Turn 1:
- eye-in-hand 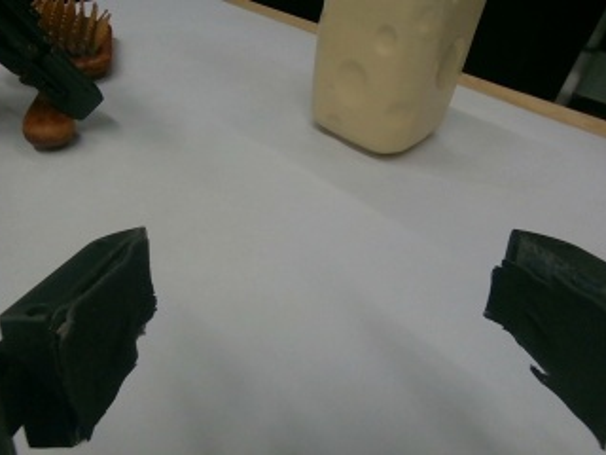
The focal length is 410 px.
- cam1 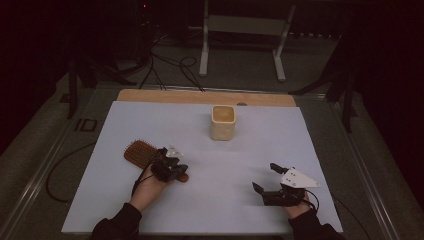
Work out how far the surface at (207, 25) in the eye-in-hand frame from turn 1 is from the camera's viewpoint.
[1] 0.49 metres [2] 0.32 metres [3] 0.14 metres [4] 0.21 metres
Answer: 1
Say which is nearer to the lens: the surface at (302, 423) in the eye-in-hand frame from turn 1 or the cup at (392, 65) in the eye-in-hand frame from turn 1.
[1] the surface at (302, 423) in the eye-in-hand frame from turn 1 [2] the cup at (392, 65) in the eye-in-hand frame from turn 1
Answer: 1
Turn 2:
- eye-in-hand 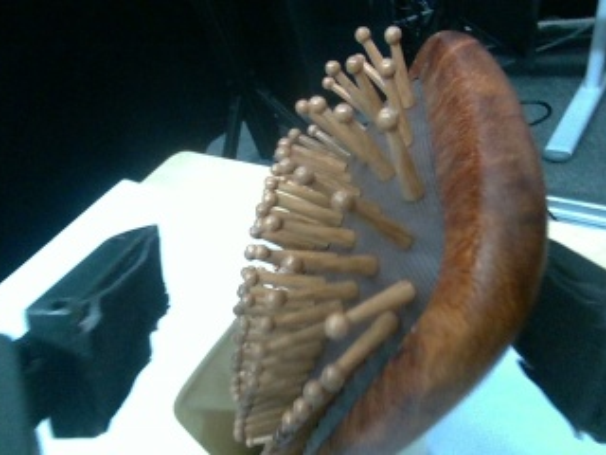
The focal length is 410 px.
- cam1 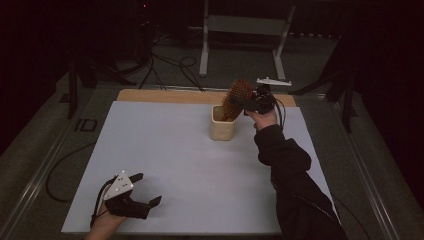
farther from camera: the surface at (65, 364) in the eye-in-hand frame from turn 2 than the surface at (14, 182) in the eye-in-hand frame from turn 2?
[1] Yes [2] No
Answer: 2
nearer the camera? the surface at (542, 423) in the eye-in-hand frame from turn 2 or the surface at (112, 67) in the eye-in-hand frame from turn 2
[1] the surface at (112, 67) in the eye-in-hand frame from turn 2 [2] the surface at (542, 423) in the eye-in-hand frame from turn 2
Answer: 2
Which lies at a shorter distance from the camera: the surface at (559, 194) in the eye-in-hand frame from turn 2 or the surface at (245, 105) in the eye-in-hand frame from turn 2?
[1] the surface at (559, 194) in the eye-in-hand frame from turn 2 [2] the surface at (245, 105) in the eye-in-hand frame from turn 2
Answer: 1
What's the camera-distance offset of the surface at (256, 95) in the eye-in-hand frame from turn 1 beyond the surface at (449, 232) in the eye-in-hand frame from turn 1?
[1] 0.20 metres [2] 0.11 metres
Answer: 2
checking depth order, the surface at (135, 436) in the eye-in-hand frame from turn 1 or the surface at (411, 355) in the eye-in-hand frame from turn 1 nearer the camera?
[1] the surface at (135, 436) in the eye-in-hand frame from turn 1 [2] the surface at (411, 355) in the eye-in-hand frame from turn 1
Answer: 1
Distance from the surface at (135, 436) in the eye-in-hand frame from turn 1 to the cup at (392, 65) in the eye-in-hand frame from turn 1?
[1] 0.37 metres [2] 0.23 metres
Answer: 2
